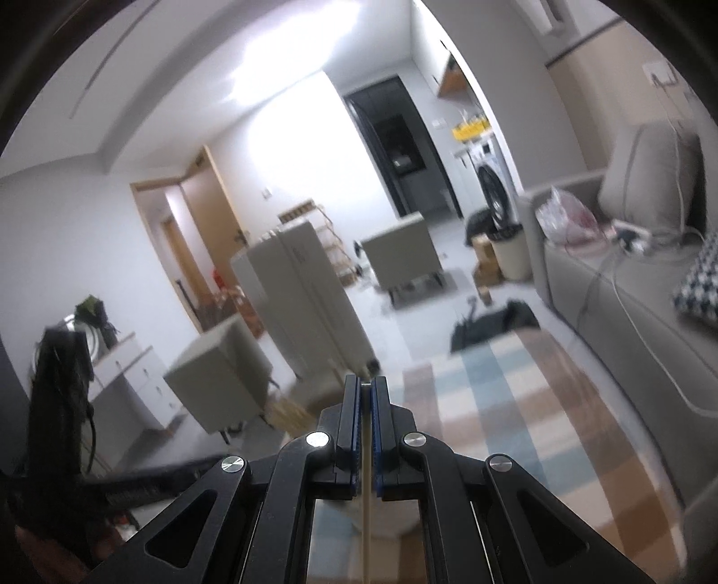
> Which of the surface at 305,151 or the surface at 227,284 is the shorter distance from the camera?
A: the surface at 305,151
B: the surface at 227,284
A: the surface at 305,151
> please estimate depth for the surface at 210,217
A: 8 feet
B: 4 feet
A: 8 feet
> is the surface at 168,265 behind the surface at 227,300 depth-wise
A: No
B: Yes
B: Yes
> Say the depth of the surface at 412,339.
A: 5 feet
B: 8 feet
A: 5 feet
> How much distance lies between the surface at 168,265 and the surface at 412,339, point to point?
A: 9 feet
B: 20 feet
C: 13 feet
C: 13 feet
